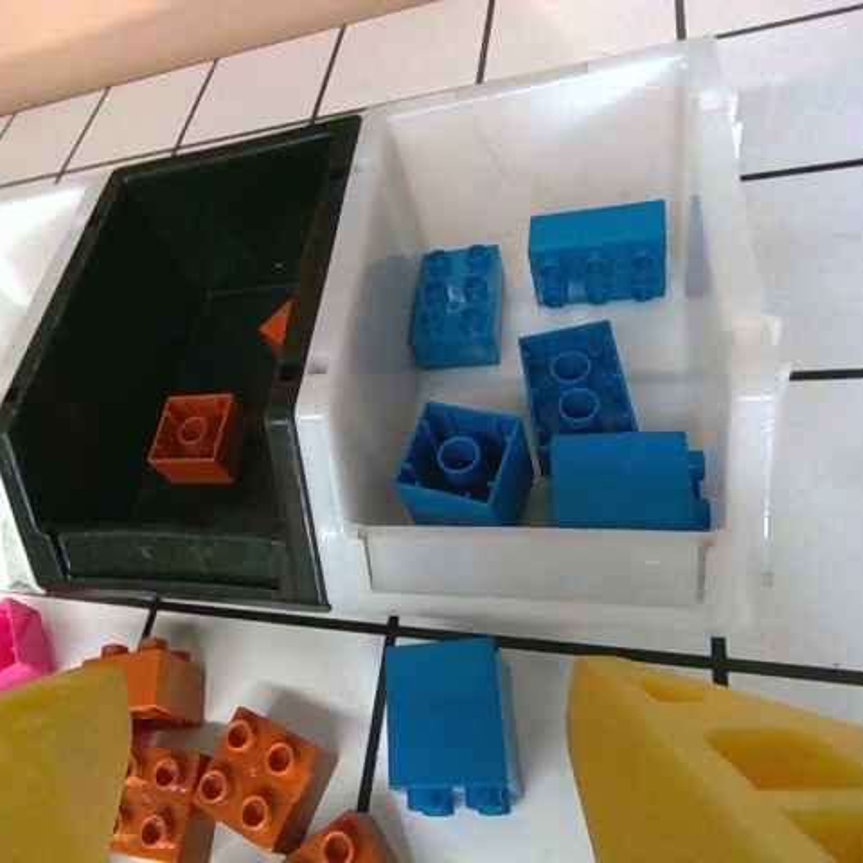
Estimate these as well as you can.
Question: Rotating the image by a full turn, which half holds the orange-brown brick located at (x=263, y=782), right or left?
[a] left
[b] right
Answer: a

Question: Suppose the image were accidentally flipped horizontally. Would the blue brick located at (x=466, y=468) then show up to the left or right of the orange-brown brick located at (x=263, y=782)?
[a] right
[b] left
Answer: b

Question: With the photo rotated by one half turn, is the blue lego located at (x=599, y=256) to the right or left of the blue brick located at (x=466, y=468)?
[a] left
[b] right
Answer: a

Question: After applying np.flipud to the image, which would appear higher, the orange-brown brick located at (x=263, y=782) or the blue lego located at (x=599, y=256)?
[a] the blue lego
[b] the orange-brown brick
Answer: b

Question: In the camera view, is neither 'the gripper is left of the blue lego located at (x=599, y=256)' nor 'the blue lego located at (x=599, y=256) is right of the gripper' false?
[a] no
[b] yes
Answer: b

